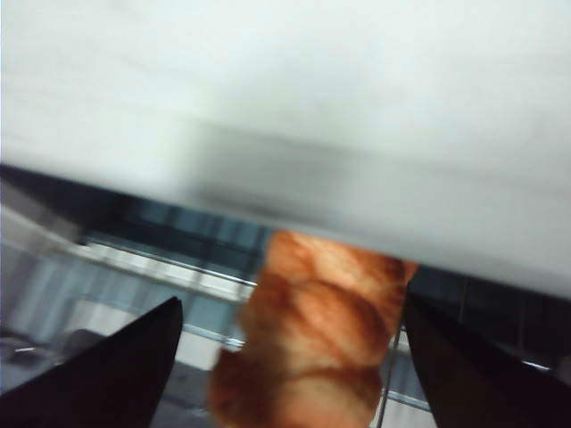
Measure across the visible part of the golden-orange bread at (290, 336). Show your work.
True size ≈ 4.4 cm
Edges: (240, 322), (380, 362)
Apparent size = √((380 - 240)² + (362 - 322)²) = 146 px
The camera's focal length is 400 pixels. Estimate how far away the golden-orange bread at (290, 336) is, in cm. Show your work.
Distance from the camera = focal length × true size / apparent size = 400 × 4.4 / 146 = 12.1 cm
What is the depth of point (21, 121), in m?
0.076
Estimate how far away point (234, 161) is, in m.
0.062
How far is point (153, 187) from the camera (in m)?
0.069
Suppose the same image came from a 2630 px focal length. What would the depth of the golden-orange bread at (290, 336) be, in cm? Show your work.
Distance from the camera = focal length × true size / apparent size = 2630 × 4.4 / 146 = 79.3 cm
